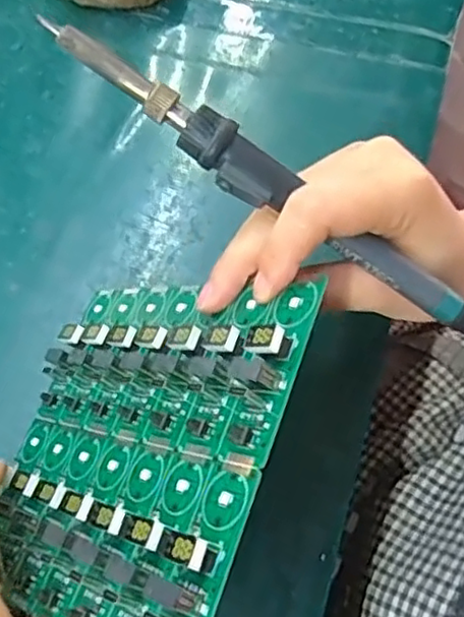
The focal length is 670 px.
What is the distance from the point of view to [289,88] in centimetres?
38.0

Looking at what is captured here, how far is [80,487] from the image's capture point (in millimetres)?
264

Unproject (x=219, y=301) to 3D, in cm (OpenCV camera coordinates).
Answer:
(-0.5, -0.3, 25.6)

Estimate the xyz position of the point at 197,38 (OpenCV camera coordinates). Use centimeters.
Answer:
(-2.1, -16.4, 39.4)

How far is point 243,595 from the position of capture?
28.7cm

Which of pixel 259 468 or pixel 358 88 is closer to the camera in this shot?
pixel 259 468

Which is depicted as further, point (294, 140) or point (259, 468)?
point (294, 140)

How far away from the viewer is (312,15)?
0.399 meters

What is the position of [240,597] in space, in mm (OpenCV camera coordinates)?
(3, 120, 286)

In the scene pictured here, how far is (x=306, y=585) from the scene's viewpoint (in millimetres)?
290

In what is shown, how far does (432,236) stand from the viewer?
0.809 ft

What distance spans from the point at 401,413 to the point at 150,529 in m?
0.227

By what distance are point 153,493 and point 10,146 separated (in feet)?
0.756

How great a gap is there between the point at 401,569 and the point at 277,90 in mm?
261

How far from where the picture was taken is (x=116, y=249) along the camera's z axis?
34.8 cm

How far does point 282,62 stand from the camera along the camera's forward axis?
0.385m

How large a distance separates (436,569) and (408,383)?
0.382 feet

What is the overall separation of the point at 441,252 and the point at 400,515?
0.168m

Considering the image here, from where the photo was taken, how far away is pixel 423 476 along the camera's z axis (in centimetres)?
37.0

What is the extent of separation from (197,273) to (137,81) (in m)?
0.130
